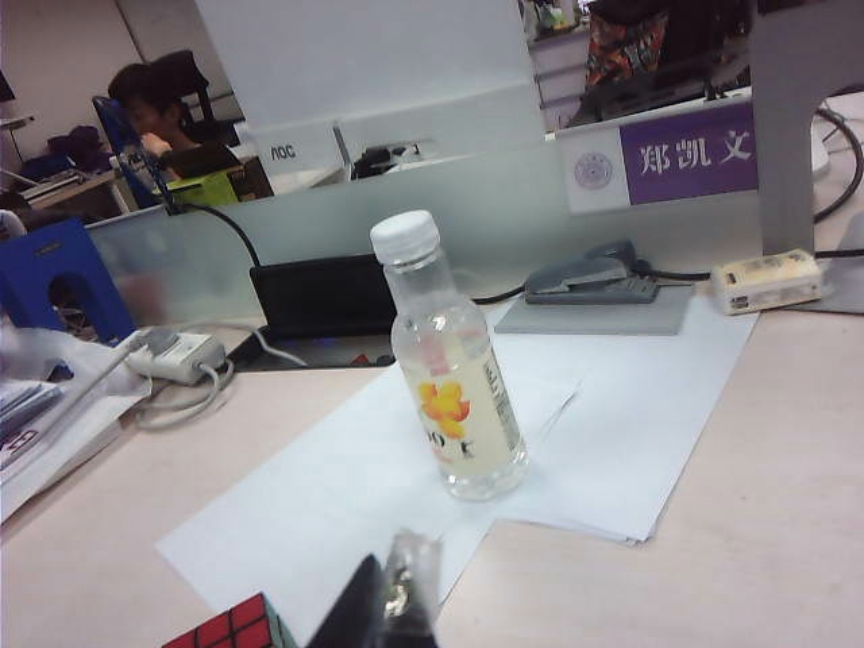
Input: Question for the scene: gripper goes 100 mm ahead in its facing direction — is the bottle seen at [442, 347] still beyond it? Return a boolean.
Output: true
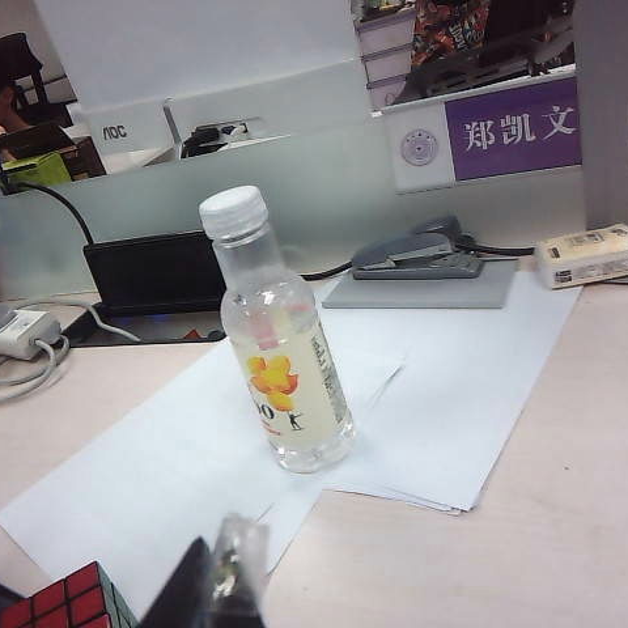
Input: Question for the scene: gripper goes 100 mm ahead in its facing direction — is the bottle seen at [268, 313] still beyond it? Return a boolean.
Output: true
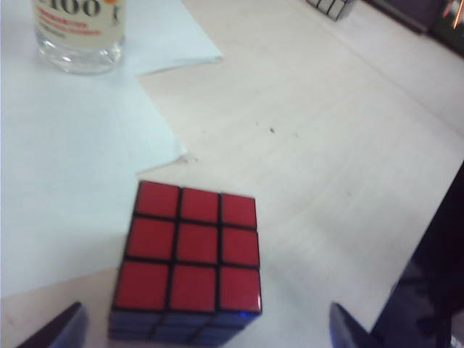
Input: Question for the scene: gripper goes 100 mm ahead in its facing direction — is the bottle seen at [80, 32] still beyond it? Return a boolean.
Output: true
